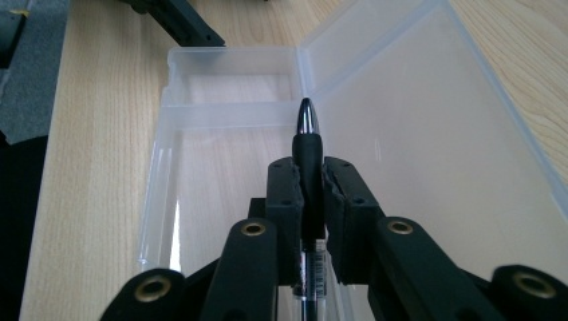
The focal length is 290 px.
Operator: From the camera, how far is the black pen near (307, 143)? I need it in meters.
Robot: 0.098
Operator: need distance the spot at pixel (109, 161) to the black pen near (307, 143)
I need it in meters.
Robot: 0.108
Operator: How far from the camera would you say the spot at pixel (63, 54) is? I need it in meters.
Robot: 0.183
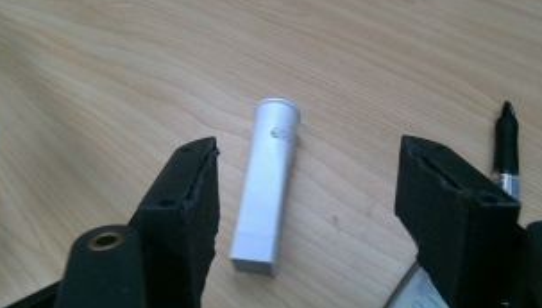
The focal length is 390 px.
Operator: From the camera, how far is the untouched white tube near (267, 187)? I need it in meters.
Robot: 0.184
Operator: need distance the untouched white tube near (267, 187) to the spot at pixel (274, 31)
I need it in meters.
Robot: 0.148
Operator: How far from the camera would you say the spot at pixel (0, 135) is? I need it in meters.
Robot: 0.238
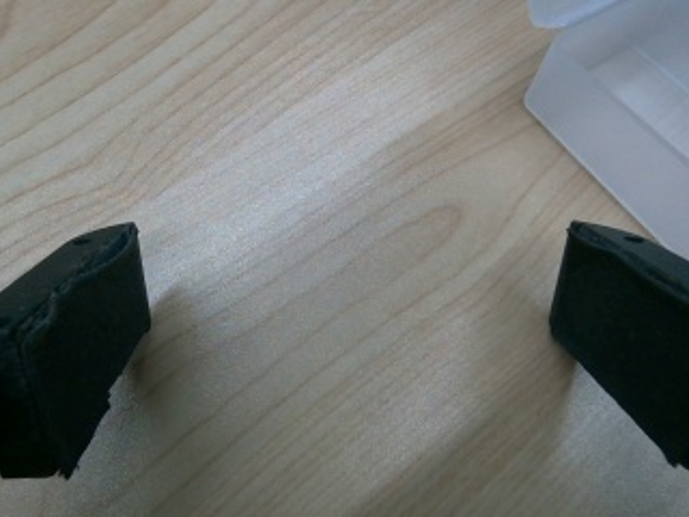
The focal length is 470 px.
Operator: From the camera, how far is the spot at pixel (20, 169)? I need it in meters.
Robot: 0.108
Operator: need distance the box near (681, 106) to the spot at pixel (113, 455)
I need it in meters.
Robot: 0.160
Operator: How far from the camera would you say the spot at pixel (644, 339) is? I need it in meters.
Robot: 0.068
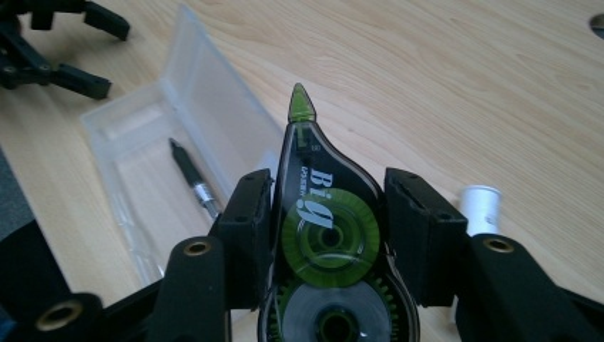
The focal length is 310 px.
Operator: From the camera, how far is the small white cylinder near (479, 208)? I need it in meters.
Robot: 0.199
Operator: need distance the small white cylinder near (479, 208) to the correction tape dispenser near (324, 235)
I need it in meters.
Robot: 0.155
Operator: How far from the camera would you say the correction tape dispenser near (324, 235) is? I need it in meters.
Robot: 0.089
